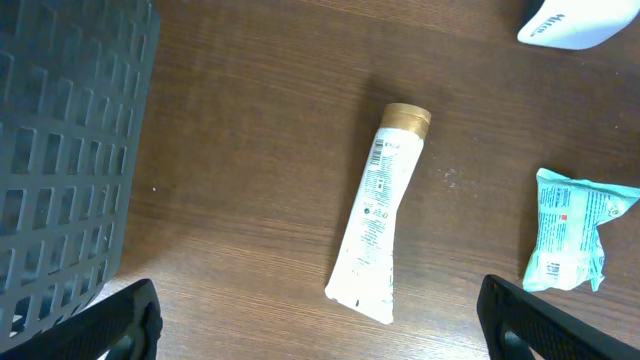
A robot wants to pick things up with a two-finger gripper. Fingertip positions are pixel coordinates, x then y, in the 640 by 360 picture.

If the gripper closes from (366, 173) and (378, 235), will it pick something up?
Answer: No

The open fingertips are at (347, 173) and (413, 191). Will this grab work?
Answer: Yes

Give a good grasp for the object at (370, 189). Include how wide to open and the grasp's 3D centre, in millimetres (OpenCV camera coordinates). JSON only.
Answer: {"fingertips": [[343, 198], [400, 215]], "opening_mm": 62, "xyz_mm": [54, 27, 340]}

